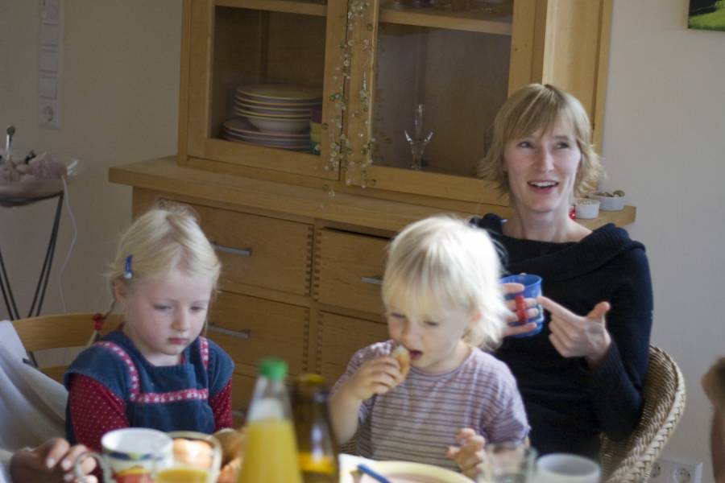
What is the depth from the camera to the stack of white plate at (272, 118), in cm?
441.2
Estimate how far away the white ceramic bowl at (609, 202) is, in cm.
430.7
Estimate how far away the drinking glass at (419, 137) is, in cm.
426.0
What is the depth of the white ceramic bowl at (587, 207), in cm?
418.4
